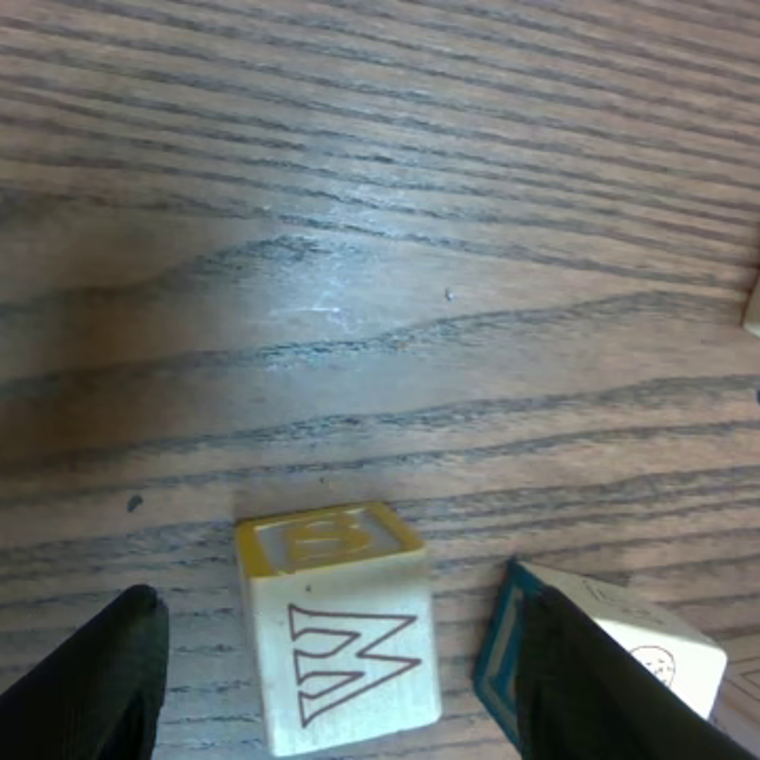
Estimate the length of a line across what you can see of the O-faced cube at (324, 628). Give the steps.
Real size ~ 2.9 cm
Endpoints: (255, 640), (432, 611)
Size in pixels = sqrt((432 - 255)**2 + (640 - 611)**2) = 179 px
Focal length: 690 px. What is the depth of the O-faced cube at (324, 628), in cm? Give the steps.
Depth = focal length * real size / size in pixels = 690 * 2.9 / 179 = 11.2 cm
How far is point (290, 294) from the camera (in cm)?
13.2
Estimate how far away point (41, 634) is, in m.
0.129
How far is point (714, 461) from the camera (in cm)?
15.3
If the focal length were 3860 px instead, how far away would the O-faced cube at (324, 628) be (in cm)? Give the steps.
Depth = focal length * real size / size in pixels = 3860 * 2.9 / 179 = 62.5 cm
